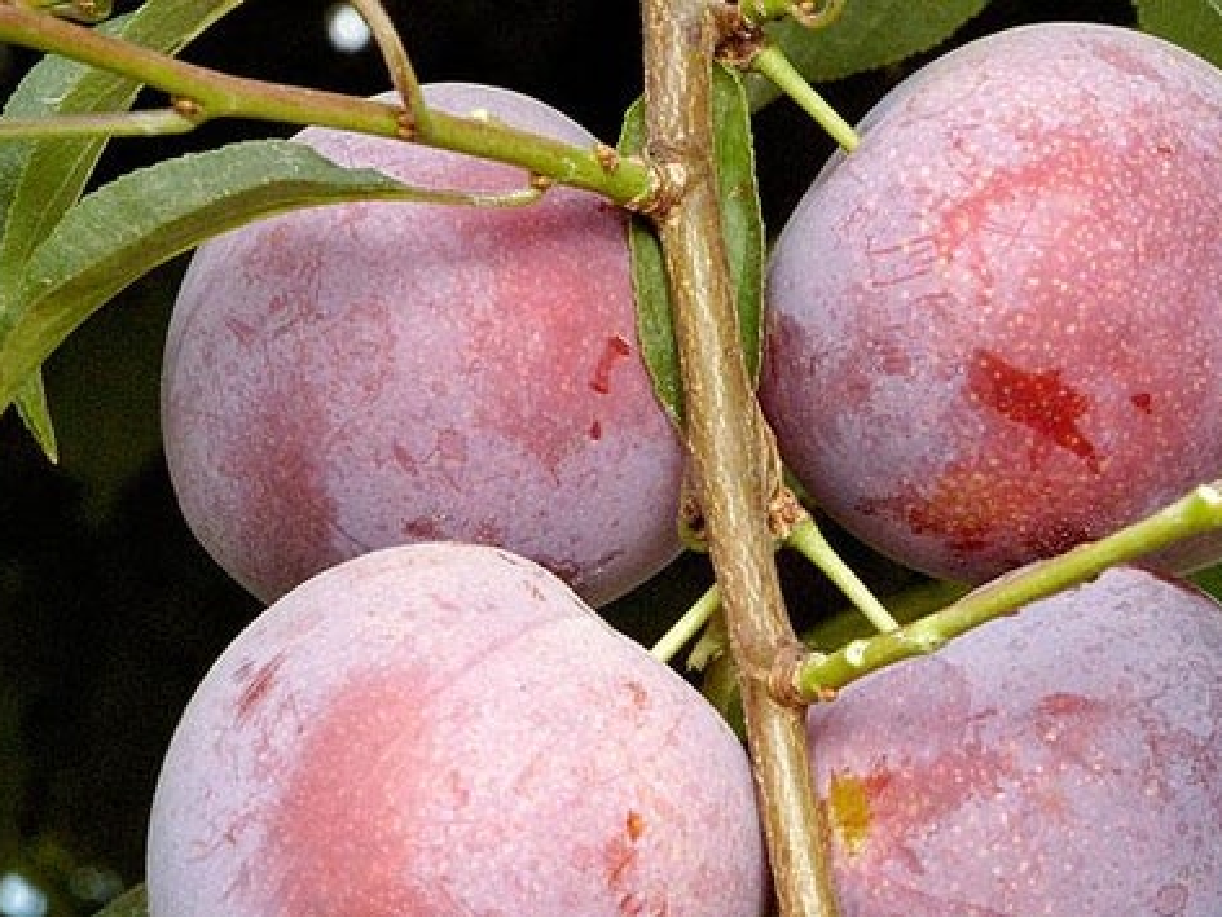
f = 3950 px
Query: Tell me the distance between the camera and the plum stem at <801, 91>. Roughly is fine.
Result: 369 mm.
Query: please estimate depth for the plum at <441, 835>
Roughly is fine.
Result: 325 mm.
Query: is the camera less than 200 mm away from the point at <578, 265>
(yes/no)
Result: No.
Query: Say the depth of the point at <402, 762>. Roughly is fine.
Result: 327 mm.
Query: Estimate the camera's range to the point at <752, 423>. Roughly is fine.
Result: 356 mm.
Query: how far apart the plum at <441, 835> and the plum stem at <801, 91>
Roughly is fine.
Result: 87 mm.
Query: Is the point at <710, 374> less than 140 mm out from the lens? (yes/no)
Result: No.
